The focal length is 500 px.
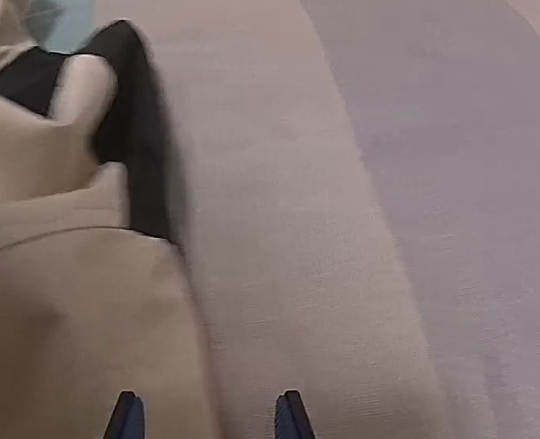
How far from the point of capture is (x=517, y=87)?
0.23m

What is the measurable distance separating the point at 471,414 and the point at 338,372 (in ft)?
0.16

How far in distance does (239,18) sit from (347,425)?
231 millimetres

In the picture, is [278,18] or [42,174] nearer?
[42,174]

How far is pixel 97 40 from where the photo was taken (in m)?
0.21

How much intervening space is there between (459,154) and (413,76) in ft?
0.17

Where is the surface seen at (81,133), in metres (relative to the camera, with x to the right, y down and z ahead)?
(-0.069, -0.034, 0.173)

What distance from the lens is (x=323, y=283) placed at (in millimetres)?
180

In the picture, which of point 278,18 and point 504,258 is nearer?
point 504,258

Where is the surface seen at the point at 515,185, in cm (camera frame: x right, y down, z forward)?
(10.6, -1.7, 19.4)

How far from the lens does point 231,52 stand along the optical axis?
26.1cm

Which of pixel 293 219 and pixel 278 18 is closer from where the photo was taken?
pixel 293 219

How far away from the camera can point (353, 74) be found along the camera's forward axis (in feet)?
0.79

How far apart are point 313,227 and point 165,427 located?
9.5 centimetres

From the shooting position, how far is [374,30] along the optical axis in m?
0.26

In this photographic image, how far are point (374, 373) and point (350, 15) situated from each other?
0.663 ft

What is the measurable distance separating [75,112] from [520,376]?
19.0cm

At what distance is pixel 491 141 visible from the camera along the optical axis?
0.682 feet

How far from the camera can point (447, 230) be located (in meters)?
0.18

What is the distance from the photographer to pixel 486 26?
254mm

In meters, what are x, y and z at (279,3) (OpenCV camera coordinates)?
(0.009, -0.133, 0.283)
